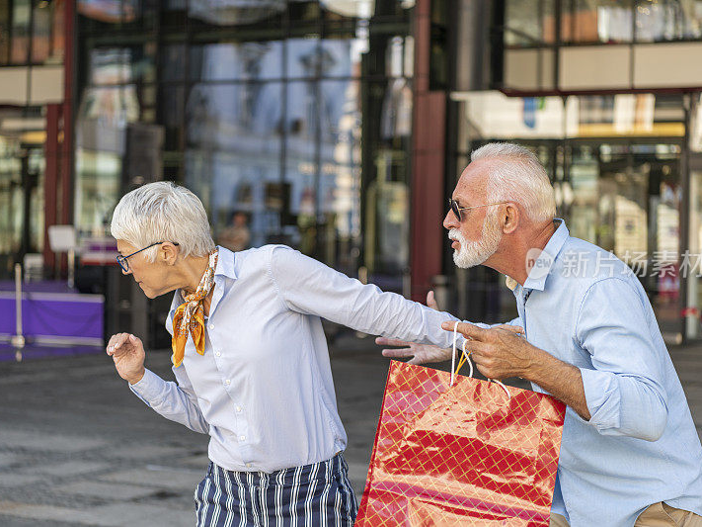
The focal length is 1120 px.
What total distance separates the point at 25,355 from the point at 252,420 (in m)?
13.4

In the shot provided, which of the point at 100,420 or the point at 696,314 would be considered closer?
the point at 100,420

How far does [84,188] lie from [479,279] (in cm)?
969

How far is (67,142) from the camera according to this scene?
26.0 meters

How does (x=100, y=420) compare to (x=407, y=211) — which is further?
(x=407, y=211)

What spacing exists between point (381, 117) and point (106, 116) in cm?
684

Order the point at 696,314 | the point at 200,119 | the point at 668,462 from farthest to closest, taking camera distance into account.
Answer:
the point at 200,119, the point at 696,314, the point at 668,462

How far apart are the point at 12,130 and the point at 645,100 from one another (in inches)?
617

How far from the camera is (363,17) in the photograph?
2213cm

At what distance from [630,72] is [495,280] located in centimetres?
455

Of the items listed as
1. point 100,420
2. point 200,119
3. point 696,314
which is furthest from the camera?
point 200,119

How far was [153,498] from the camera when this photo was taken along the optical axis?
22.8 ft

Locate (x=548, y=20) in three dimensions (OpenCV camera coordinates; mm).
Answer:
(3744, -4605, 21146)

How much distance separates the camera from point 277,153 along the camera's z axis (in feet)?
75.2

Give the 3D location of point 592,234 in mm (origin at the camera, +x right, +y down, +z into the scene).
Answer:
(4450, -527, 20522)

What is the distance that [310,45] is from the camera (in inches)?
893

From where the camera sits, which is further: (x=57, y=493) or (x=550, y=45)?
(x=550, y=45)

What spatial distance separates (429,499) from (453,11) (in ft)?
66.4

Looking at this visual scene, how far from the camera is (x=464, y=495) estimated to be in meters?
2.42

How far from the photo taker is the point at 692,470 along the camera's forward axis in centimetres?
248

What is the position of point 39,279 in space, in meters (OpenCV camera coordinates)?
(-7.15, 0.36, 25.54)

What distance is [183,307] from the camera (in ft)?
10.1

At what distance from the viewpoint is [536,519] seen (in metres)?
2.36
